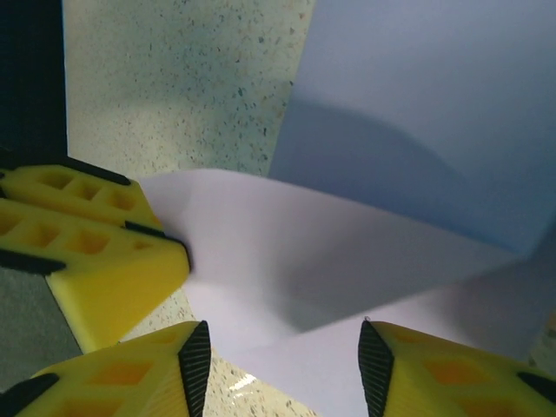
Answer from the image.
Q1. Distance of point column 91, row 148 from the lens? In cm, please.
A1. 43 cm.

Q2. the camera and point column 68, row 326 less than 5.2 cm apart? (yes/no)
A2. No.

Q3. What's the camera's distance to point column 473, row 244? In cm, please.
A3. 9 cm.

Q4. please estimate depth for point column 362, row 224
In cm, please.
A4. 12 cm.

